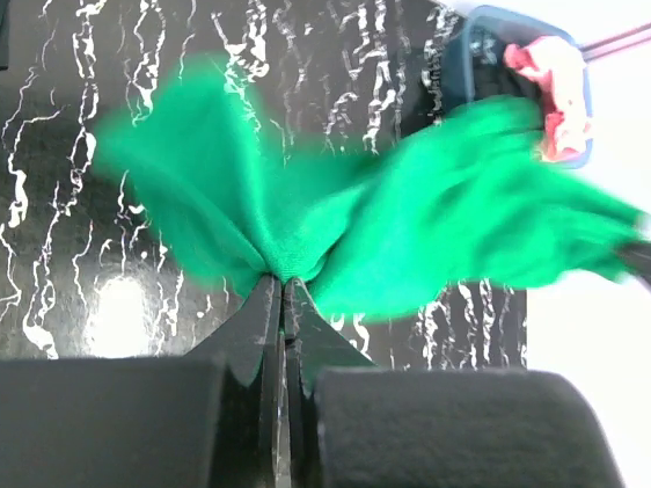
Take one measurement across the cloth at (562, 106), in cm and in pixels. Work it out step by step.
True span ~ 20.7 cm
Opposite edges: (536, 40), (581, 153)
Span in pixels = sqrt((581 - 536)**2 + (153 - 40)**2) = 122 px
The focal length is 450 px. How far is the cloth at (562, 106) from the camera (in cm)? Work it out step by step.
Distance = focal length * true span / span in pixels = 450 * 20.7 / 122 = 76.4 cm
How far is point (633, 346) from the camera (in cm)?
74.2
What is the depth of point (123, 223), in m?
0.462
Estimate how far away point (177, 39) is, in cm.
50.2
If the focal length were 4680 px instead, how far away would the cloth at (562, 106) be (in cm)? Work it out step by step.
Distance = focal length * true span / span in pixels = 4680 * 20.7 / 122 = 794.1 cm
